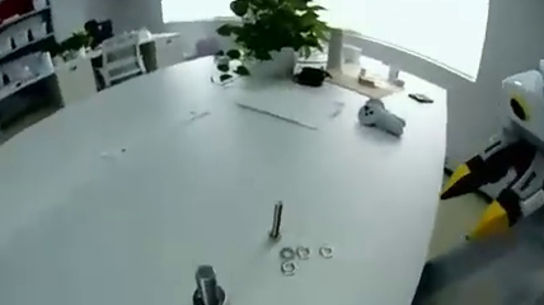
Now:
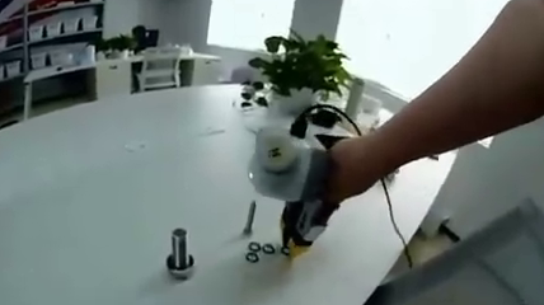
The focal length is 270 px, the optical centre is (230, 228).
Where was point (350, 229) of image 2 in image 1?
[378, 205]
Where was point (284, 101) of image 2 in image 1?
[265, 65]
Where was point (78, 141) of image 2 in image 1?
[51, 162]
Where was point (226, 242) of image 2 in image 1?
[255, 253]
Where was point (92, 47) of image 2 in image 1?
[47, 54]
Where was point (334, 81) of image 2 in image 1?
[313, 36]
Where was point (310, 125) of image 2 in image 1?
[298, 86]
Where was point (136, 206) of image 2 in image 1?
[136, 231]
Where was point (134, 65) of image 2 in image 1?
[93, 61]
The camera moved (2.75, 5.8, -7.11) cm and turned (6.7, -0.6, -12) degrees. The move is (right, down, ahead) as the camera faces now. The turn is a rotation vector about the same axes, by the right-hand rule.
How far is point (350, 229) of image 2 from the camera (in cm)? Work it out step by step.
Match in image 1: (378, 205)
Lens distortion: too large to triangulate
Depth by eye ≈ 47.2 cm
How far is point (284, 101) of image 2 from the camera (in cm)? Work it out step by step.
Match in image 1: (265, 65)
Lens distortion: too large to triangulate
Depth by eye ≈ 98.2 cm
